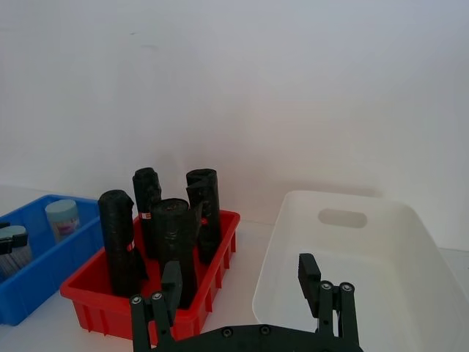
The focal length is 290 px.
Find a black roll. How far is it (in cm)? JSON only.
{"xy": [202, 182], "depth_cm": 42.9}
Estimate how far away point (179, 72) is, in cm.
55.1
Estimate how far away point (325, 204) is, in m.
0.494
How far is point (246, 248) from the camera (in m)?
0.542
